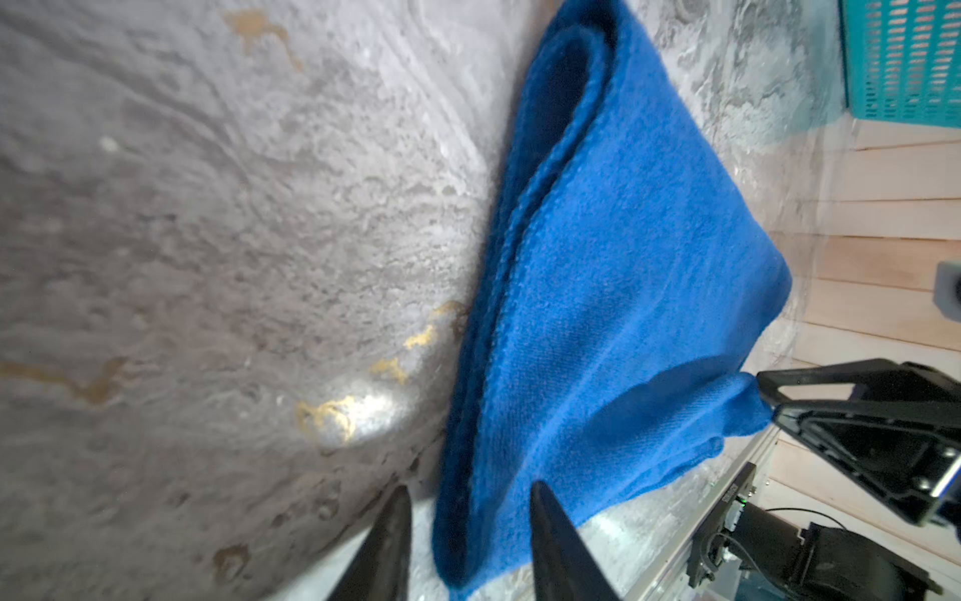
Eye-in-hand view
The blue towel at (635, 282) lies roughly 3.7 inches from the fingertips.
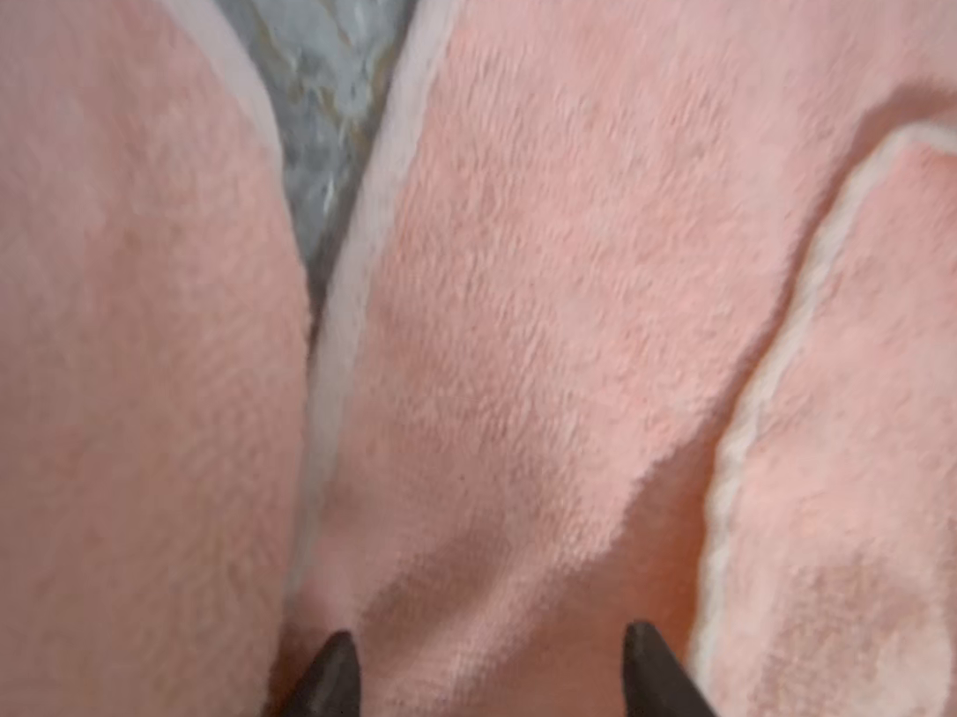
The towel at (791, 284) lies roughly 3.7 inches from the fingertips.
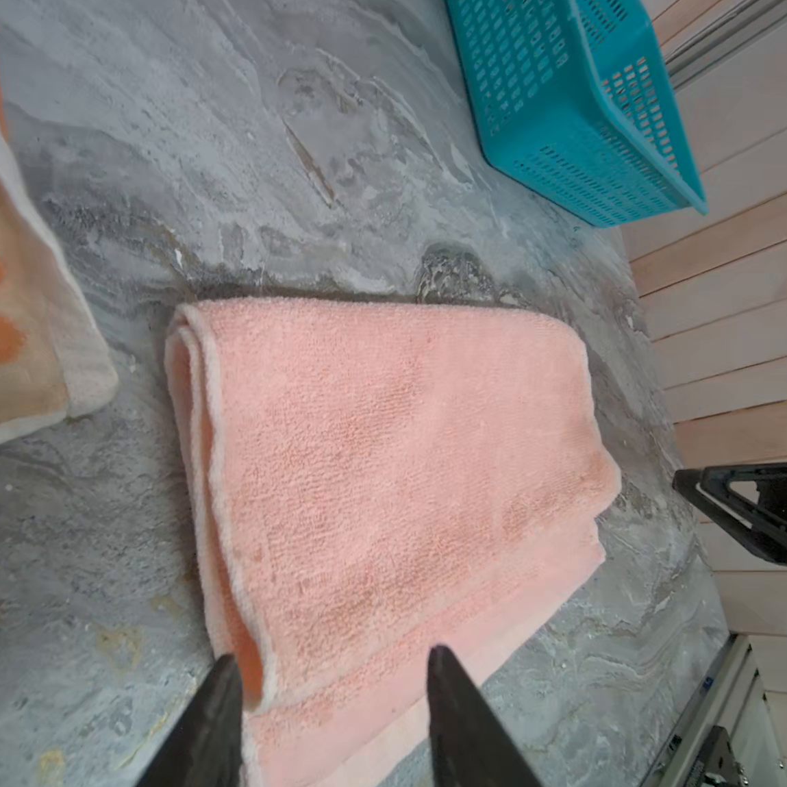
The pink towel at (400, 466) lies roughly 6.1 inches from the fingertips.
